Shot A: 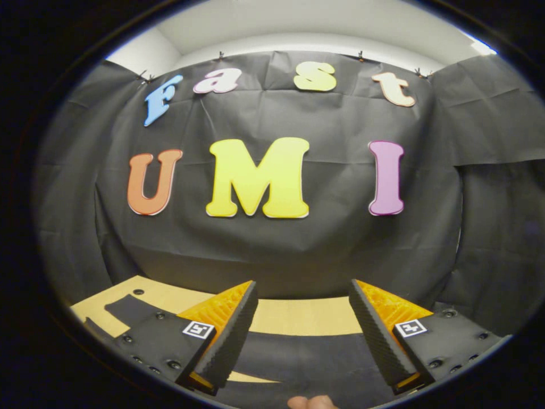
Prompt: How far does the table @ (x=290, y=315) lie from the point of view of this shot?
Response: About 514 mm from the camera.

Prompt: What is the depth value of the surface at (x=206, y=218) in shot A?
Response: About 669 mm.

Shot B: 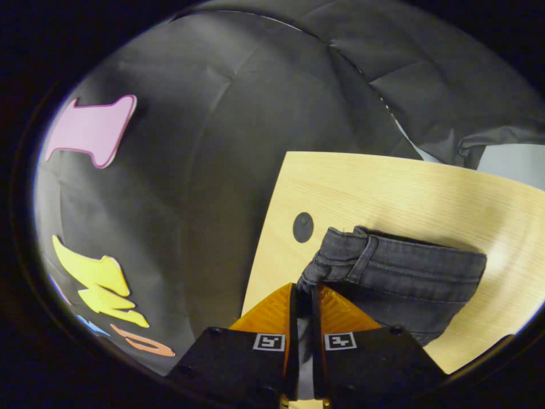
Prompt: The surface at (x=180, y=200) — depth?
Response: I'd say 341 mm.

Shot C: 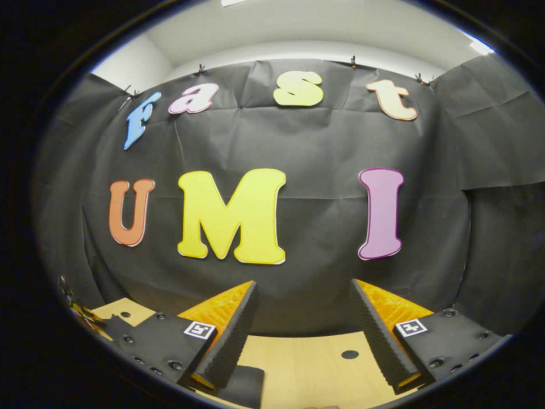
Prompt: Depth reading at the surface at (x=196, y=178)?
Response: The depth is 674 mm.

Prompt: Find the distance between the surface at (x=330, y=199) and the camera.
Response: I'd say 577 mm.

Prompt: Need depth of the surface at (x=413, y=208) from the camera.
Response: Approximately 519 mm.

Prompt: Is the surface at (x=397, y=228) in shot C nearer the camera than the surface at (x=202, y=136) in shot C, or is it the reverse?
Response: I'd say the surface at (x=397, y=228) in shot C.

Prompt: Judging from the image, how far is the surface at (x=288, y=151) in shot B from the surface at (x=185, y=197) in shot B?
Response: Close to 259 mm.

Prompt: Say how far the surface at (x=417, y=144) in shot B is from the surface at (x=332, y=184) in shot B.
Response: Looks like 697 mm.

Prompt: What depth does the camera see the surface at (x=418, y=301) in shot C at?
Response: The camera is 455 mm from the surface at (x=418, y=301) in shot C.

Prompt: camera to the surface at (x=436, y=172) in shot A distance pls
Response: 577 mm or so.

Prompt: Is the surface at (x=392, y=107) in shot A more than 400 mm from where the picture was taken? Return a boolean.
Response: true

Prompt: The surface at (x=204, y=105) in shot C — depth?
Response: Around 790 mm.

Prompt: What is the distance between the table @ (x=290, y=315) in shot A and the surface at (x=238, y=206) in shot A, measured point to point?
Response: 477 mm or so.

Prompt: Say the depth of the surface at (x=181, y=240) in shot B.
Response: 360 mm from the camera.

